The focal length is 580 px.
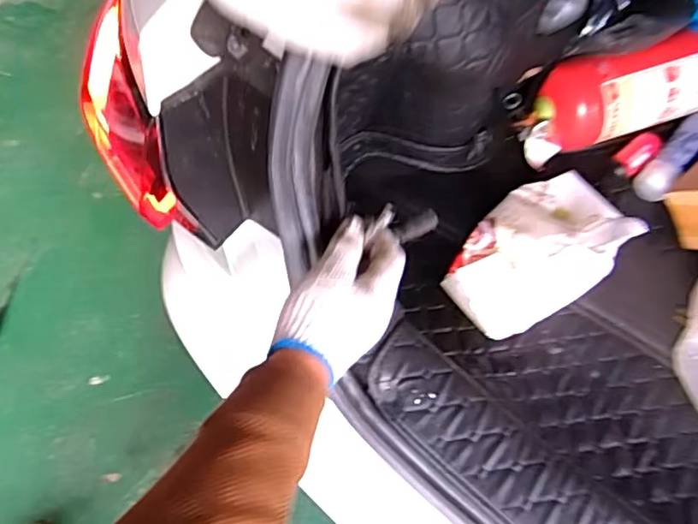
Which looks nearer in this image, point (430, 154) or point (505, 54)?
point (505, 54)

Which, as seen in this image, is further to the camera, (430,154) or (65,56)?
(65,56)

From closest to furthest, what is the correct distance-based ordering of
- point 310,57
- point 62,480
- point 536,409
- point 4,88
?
1. point 310,57
2. point 536,409
3. point 62,480
4. point 4,88

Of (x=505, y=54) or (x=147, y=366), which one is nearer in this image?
(x=505, y=54)

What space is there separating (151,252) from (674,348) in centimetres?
111.1

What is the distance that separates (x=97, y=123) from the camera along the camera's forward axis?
1.513ft

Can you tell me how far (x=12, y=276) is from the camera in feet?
4.512

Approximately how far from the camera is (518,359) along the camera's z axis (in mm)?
767

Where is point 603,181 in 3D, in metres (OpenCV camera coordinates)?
(0.376, -0.120, 0.860)

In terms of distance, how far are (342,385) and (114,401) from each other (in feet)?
2.657

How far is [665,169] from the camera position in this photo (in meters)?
0.851

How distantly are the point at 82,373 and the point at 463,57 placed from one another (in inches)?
41.00

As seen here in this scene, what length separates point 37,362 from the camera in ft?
4.215

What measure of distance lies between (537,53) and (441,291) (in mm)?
353

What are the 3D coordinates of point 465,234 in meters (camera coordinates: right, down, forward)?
(0.165, -0.039, 0.824)

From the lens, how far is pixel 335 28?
349mm

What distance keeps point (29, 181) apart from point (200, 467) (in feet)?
4.545

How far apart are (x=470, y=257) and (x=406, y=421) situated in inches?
10.63

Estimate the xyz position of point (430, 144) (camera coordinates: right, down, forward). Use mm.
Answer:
(119, -171, 847)

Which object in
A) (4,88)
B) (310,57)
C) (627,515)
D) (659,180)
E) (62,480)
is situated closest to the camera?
(310,57)

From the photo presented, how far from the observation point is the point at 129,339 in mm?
1307

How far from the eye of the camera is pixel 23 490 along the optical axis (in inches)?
45.80

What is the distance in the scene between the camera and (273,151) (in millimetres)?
409
